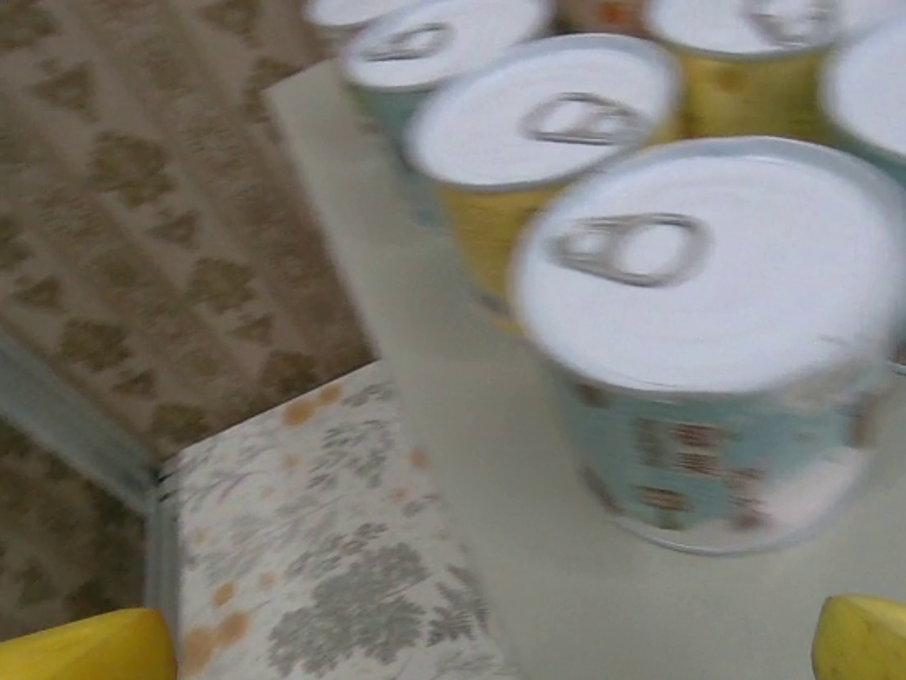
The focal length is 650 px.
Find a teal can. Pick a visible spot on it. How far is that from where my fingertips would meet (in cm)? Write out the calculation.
Where the fingertips would meet: at (492, 634), depth ~ 9.4 cm
Teal can: at (723, 331), depth ~ 11.6 cm
Ahead = object depth - fingertip depth = 11.6 - 9.4 = 2.2 cm
Right of the fingertips ~ 4.2 cm
Down from the fingertips ~ -4.6 cm
Straight-line distance = sqrt(ahead**2 + right**2 + down**2) = sqrt(2.2**2 + 4.2**2 + (-4.6)**2) = 6.6 cm
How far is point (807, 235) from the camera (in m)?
0.124
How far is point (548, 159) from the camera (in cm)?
16.6
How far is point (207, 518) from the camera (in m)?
0.674
